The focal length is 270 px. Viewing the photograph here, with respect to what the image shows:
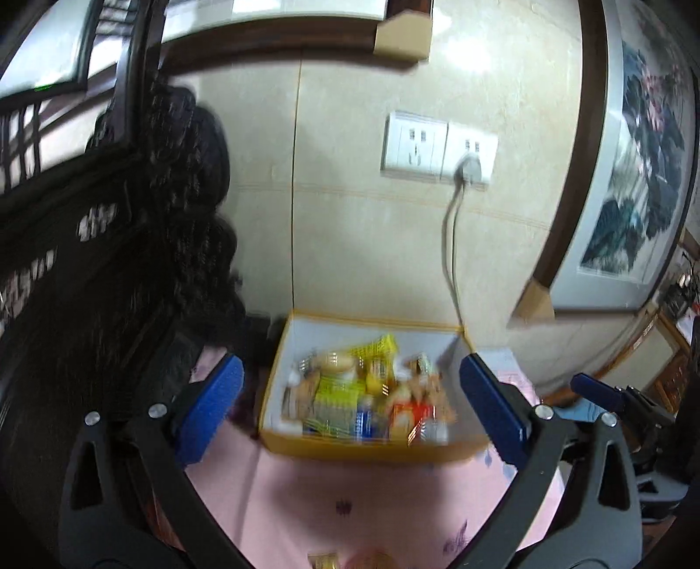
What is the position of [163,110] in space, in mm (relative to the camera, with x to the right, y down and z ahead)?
(-233, -210, 226)

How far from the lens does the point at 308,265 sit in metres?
0.456

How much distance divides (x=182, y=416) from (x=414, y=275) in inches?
17.28

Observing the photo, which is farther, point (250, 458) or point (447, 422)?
point (447, 422)

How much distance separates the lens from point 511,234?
41.7 centimetres

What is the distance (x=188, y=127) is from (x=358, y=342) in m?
0.445

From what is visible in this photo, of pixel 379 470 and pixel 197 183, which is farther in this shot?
pixel 379 470

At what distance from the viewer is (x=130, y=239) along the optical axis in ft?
0.899

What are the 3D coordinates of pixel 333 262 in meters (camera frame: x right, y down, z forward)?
(-0.027, -0.026, 0.453)

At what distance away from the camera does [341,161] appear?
1.177 feet

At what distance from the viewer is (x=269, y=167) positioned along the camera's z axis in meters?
0.362

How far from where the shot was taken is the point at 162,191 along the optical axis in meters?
0.288

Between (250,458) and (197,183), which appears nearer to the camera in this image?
(197,183)

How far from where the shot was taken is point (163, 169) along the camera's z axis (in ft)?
0.892

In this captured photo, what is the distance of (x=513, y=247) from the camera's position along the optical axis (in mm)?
433

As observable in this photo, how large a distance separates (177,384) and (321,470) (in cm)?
26.7

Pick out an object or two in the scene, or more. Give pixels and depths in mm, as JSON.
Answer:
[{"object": "pink cloth", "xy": [350, 504], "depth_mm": 292}]

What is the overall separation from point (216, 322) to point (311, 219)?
0.238 meters
